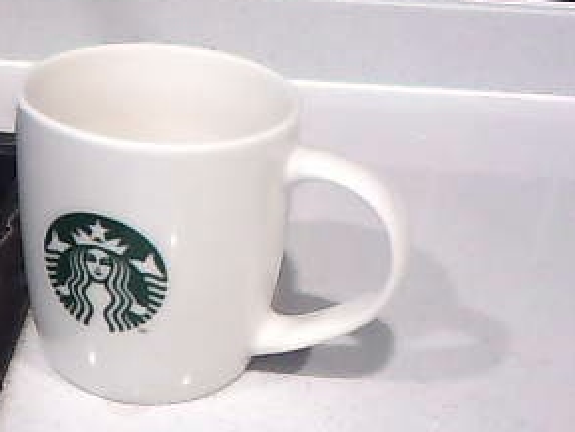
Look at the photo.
Input: How far from the camera would you say the white handle curve is?
A) 28.8 centimeters
B) 40.8 centimeters
Output: A)
Input: How far from the camera would you say the mug is?
A) 12.8 centimeters
B) 23.8 centimeters
Output: B)
Input: How much is the width of the mug?
A) 4.2 centimeters
B) 2.6 centimeters
C) 11.0 centimeters
D) 6.8 centimeters
Output: C)
